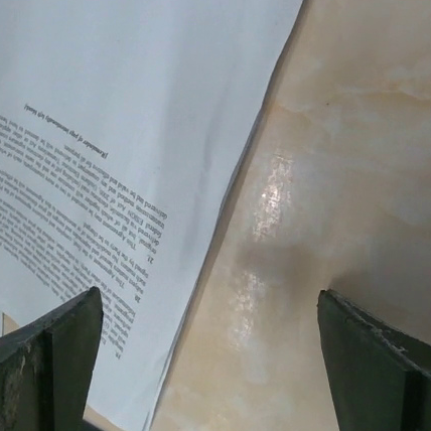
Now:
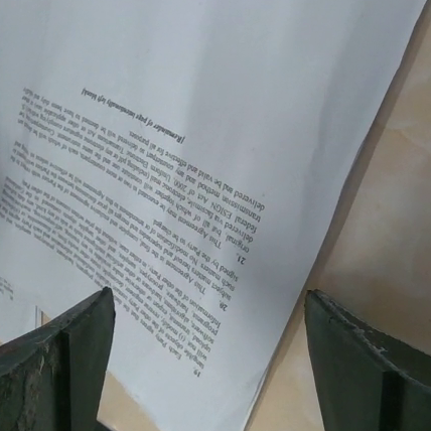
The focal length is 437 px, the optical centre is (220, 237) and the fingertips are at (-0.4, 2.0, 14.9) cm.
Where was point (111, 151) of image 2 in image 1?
[49, 161]
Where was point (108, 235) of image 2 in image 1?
[47, 234]
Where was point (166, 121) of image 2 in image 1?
[93, 138]
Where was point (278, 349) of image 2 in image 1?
[181, 333]
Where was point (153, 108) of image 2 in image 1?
[83, 126]
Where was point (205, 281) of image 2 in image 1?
[124, 277]
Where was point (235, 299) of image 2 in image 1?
[146, 293]
